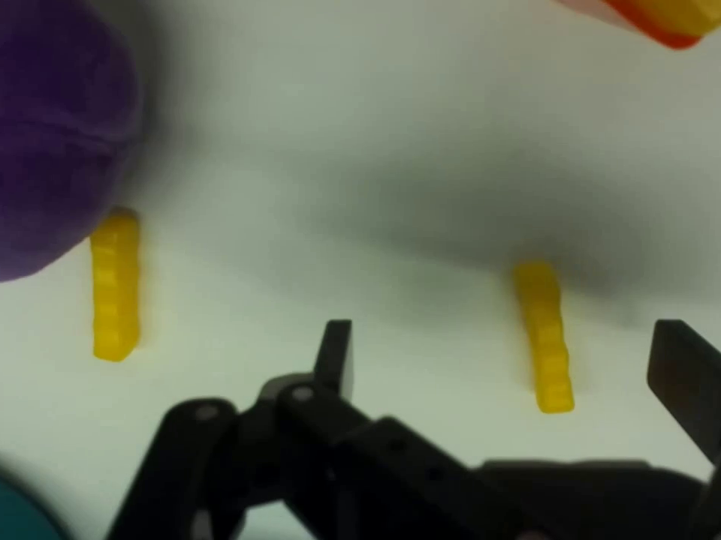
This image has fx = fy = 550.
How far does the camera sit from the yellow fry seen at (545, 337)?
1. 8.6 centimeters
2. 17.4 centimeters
2. 17.4 centimeters
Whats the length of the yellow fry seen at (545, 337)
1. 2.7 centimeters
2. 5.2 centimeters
2. 5.2 centimeters
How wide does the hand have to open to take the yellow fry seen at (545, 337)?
1.1 centimeters
